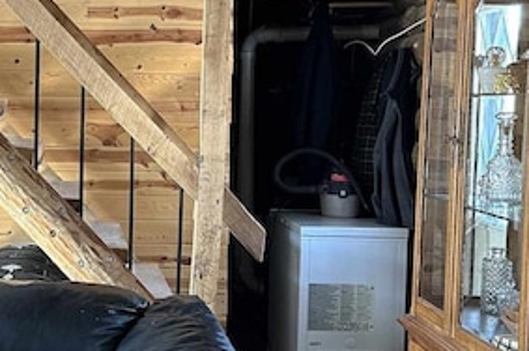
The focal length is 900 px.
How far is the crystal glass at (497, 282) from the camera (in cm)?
258.0
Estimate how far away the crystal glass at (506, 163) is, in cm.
257.0
